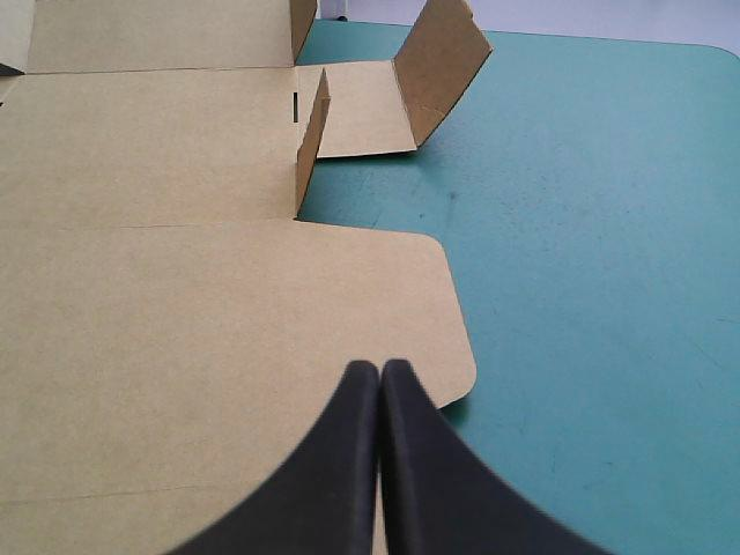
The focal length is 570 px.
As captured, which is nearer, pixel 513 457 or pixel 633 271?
pixel 513 457

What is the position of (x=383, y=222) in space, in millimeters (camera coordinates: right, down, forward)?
(11, -21, 420)

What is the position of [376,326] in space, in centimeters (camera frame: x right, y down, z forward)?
(0.5, 4.5, 34.1)

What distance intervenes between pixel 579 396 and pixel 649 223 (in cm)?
18.3

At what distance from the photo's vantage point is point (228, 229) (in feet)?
1.312

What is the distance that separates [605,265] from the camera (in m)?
0.398

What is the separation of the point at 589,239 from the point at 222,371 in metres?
0.273

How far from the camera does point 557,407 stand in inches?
12.18

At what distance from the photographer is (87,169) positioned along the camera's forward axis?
44.5 cm

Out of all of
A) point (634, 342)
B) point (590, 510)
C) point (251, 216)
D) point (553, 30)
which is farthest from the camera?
point (553, 30)

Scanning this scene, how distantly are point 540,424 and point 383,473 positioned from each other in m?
0.223

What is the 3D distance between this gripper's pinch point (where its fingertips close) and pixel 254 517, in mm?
58

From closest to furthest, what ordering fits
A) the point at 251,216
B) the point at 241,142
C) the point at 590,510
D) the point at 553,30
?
the point at 590,510 → the point at 251,216 → the point at 241,142 → the point at 553,30

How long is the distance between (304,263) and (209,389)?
110 mm

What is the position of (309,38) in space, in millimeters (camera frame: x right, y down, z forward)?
(-69, -246, 665)

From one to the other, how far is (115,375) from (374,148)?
0.280 meters

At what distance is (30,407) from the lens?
0.286 meters

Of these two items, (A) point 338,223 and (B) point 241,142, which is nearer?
(A) point 338,223

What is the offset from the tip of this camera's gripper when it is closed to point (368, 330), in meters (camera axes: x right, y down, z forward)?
(-0.001, 0.015, 0.216)

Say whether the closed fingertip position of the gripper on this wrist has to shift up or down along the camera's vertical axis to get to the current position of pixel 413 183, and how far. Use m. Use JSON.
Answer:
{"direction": "up", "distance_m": 0.086}

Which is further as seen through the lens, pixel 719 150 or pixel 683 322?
pixel 719 150

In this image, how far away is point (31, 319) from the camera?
32.8cm

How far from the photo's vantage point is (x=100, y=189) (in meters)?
0.426

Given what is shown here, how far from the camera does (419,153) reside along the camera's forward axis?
19.44 inches

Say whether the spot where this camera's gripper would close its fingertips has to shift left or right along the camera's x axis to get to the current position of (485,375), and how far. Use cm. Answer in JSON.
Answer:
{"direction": "right", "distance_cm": 6.4}

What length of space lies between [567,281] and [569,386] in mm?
87

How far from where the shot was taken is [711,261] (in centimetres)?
40.7
